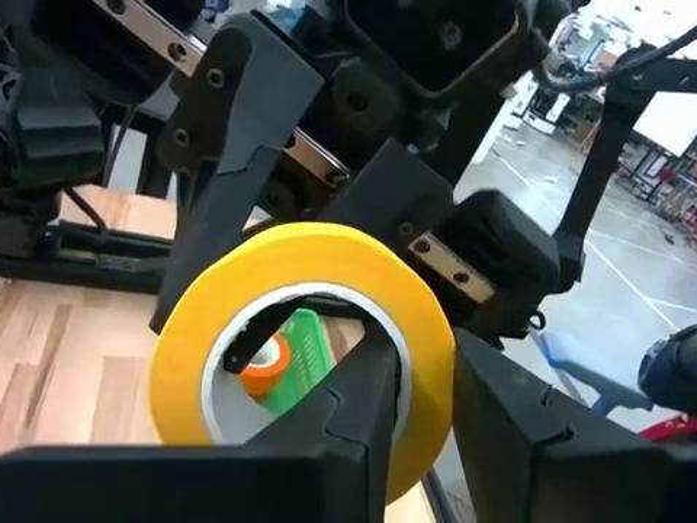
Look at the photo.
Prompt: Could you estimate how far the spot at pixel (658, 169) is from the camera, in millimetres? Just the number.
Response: 4447

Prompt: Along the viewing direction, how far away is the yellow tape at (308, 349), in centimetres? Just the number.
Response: 44.2

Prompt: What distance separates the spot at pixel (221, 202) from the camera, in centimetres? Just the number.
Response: 14.1

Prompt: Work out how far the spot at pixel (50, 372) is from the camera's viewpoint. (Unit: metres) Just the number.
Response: 0.388

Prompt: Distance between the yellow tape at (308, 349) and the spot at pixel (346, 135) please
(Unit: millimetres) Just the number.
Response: 301

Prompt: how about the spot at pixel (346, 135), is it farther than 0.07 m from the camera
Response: Yep.

